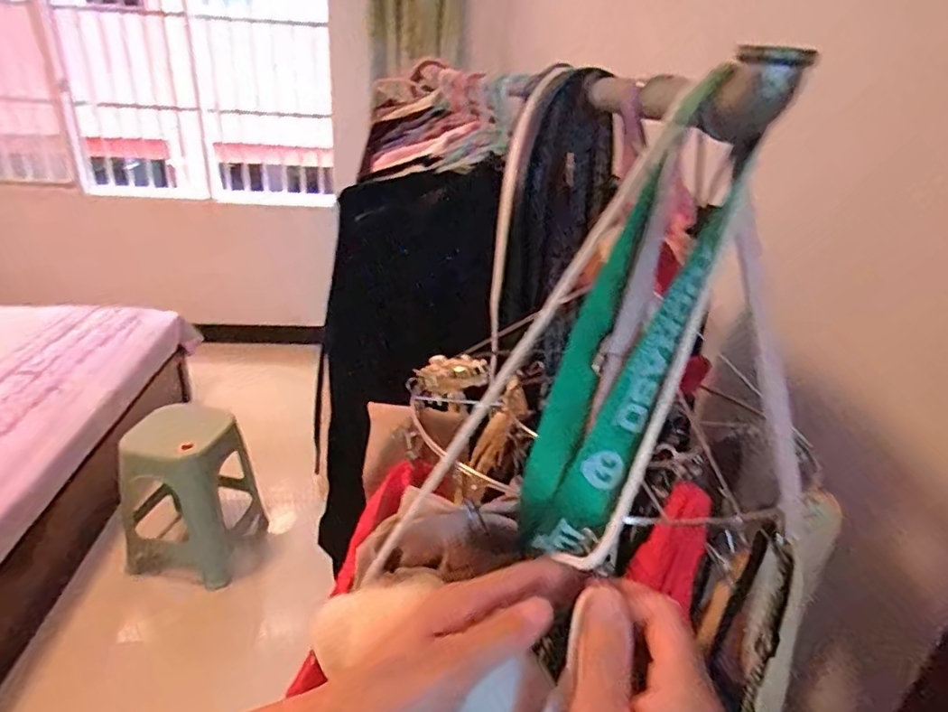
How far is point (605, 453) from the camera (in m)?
0.285
